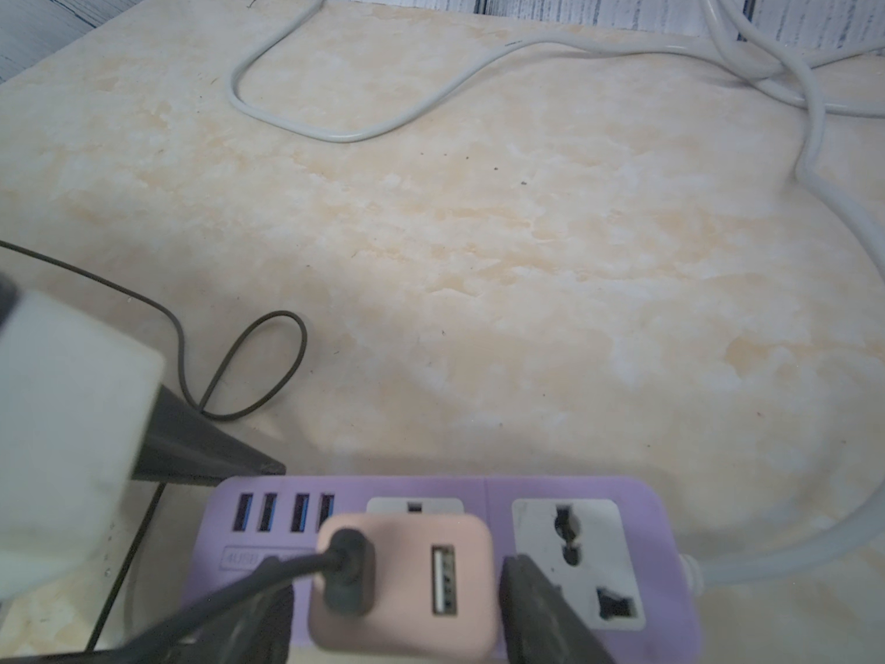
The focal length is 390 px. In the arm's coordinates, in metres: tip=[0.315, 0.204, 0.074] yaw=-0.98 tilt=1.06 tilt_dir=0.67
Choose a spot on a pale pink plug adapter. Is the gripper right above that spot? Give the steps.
Pale pink plug adapter: pixel (433, 614)
Going straight down, the gripper lands at: (397, 555)
Offset right in the picture ≈ 0.009 m
Offset up in the picture ≈ -0.011 m
Picture right, in the arm's axes = (cos(yaw), sin(yaw)) = (cos(-0.98), sin(-0.98)) = (0.557, -0.830)
Picture up, in the arm's axes = (-sin(yaw), cos(yaw)) = (0.830, 0.557)
Move = offset right * picture right + offset up * picture up = 0.009 * (0.557, -0.830) + (-0.011) * (0.830, 0.557) = (-0.004, -0.014) m
New position = tip + move = (0.315, 0.204) + (-0.004, -0.014) = (0.311, 0.190) m
Distance to move = sqrt((-0.004)^2 + (-0.014)^2) = 0.015 m
Lined up (within 0.02 m)? 0.015 < 0.02, so yes
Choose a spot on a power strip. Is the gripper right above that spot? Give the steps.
Power strip: pixel (589, 526)
Going straight down, the gripper lands at: (397, 555)
Offset right in the picture ≈ 0.052 m
Offset up in the picture ≈ 0.008 m
Picture right, in the arm's axes = (cos(yaw), sin(yaw)) = (cos(-0.98), sin(-0.98)) = (0.557, -0.830)
Picture up, in the arm's axes = (-sin(yaw), cos(yaw)) = (0.830, 0.557)
Move = offset right * picture right + offset up * picture up = 0.052 * (0.557, -0.830) + 0.008 * (0.830, 0.557) = (0.036, -0.039) m
New position = tip + move = (0.315, 0.204) + (0.036, -0.039) = (0.351, 0.165) m
Distance to move = sqrt(0.036^2 + (-0.039)^2) = 0.053 m
Lined up (within 0.02 m)? 0.053 >= 0.02, so no
